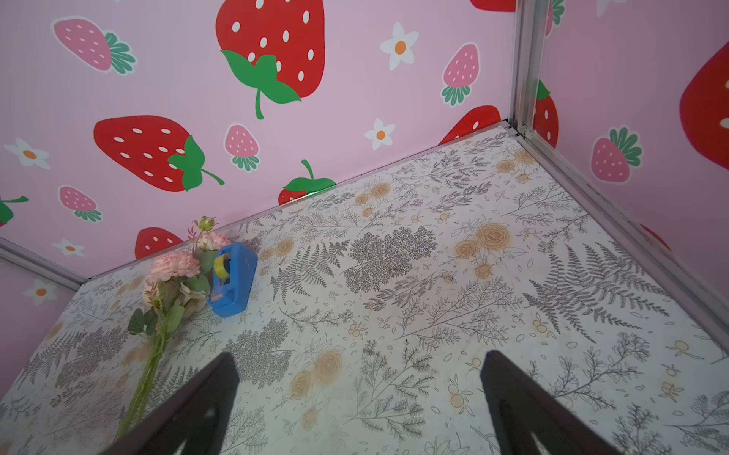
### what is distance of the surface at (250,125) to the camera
Looks like 0.500 m.

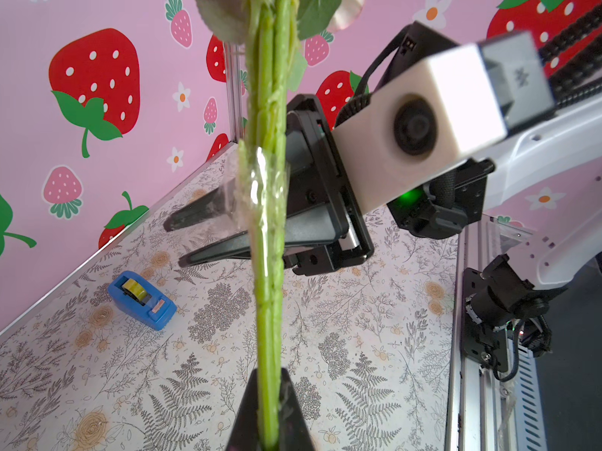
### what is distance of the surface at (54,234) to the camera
Looks like 0.409 m.

